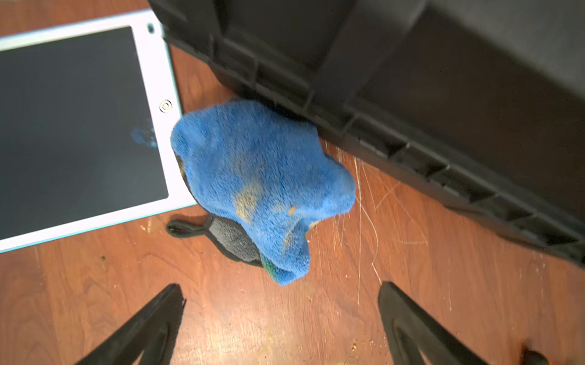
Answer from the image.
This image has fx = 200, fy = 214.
How far from the camera would you say the blue cloth is, in cm? Just the number. Not visible? Then just say "null".
13.8

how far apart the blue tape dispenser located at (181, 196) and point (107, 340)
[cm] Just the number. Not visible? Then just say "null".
null

distance camera the blue-framed drawing tablet located at (79, 126)
[cm] Just the number. Not visible? Then just say "null".
19.8

